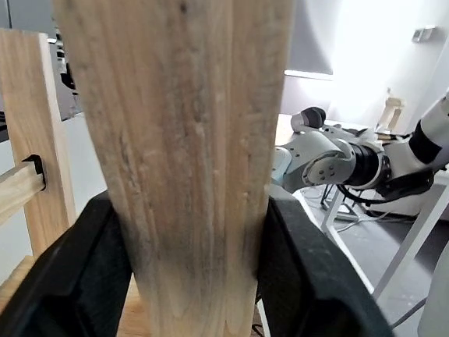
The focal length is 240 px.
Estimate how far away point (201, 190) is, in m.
0.061
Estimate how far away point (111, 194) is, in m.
0.064
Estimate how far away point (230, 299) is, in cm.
8.2
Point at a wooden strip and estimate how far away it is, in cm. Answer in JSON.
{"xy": [30, 71], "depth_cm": 16.7}
